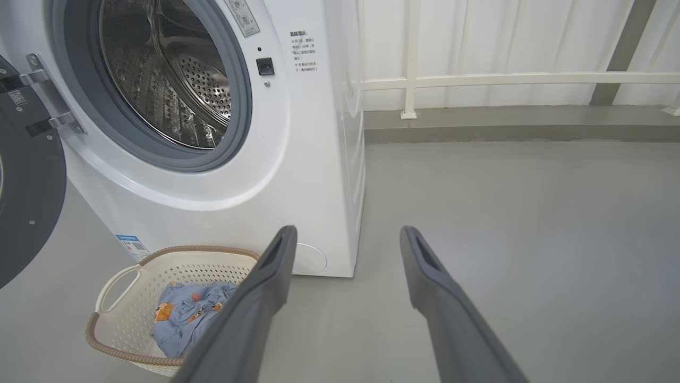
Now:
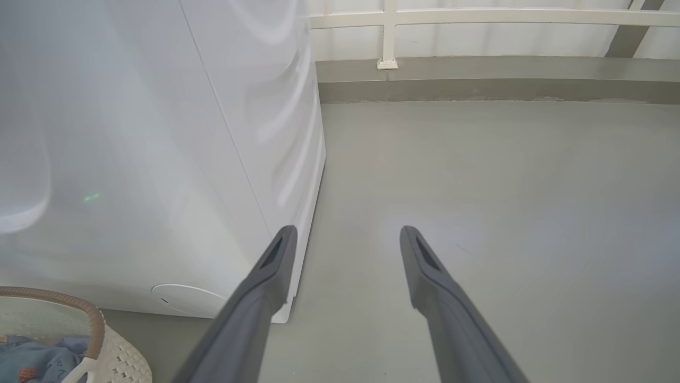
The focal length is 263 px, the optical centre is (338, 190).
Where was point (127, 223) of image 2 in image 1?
[291, 203]
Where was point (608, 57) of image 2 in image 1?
[591, 105]
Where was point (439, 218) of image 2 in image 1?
[450, 224]
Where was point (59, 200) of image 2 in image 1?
[263, 190]
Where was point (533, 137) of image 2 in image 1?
[524, 169]
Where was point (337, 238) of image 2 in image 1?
[378, 235]
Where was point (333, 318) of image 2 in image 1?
[380, 280]
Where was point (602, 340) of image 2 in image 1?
[560, 296]
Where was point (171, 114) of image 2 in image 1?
[337, 153]
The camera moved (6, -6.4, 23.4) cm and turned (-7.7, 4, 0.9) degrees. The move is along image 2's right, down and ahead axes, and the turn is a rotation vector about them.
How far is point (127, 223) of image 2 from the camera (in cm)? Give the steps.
In image 1: (291, 203)
Lens distortion: small
Without the rotation = (291, 203) rotated by (7.7, -4, -0.9) degrees = (272, 168)
Parallax in x = 272 − 127 = 145 px
Pixels from centre = 272 − 338 = -66 px
Depth = (focal length × move right − pixels from centre × move ahead) ÷ parallax = (263 × 6 − (-66) × 23.4) ÷ 145 = (1578 − (-1544.4)) ÷ 145 = 3122.4 ÷ 145 = 21.5 cm
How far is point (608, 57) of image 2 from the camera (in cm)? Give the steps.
In image 1: (591, 105)
Lens distortion: too large to triangulate
Depth by eye ≈ 85.5 cm
